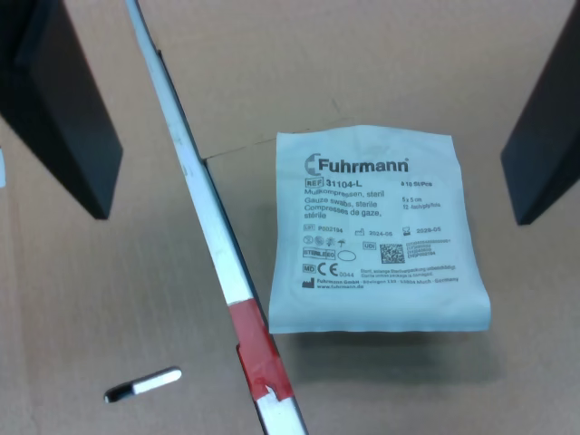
[request] Which way should I push the small square white cotton packet at (x=375, y=256) to get it farther from the white strip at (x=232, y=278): left or right, from the camera's view?
[reply] Right
[request] If I drag the small square white cotton packet at (x=375, y=256) straight toward the white strip, which way does it move in the image, right or left?
[reply] Left
